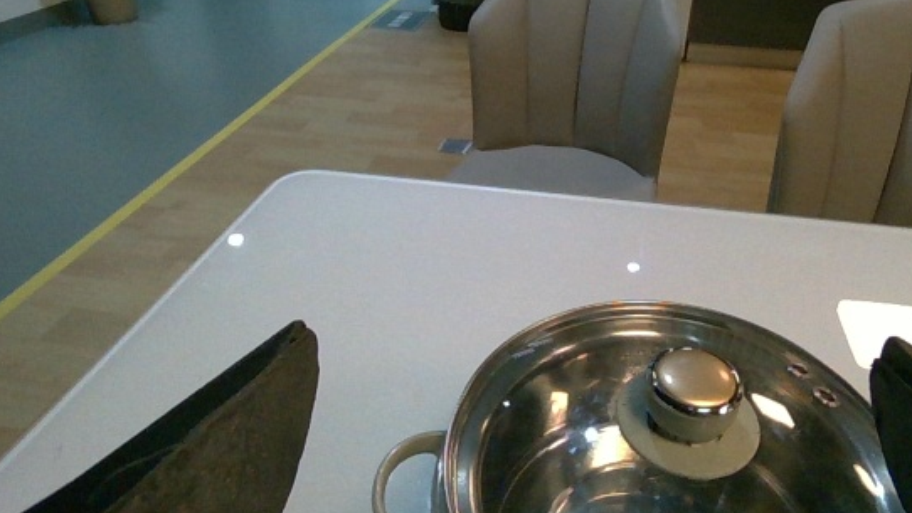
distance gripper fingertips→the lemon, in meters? not visible
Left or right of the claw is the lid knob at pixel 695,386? right
